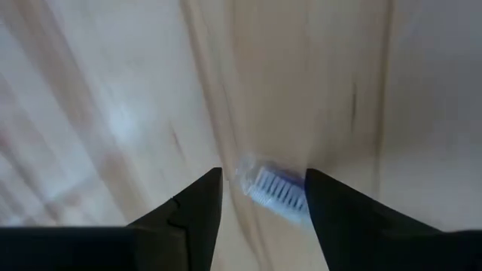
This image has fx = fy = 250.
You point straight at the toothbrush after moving 8 mm right and 15 mm down.
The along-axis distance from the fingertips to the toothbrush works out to 9 mm.
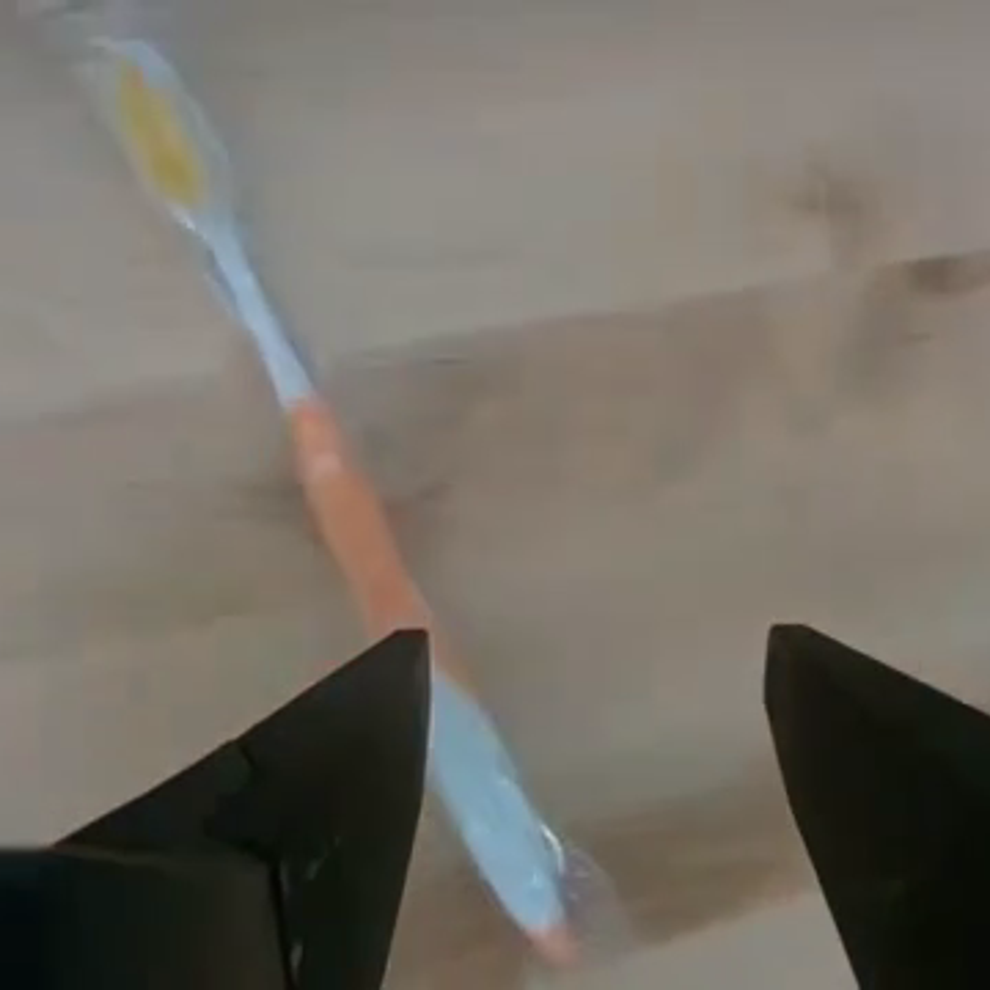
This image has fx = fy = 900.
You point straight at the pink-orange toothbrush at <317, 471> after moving 50 mm left and 4 mm up.
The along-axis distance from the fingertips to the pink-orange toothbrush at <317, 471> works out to 62 mm.
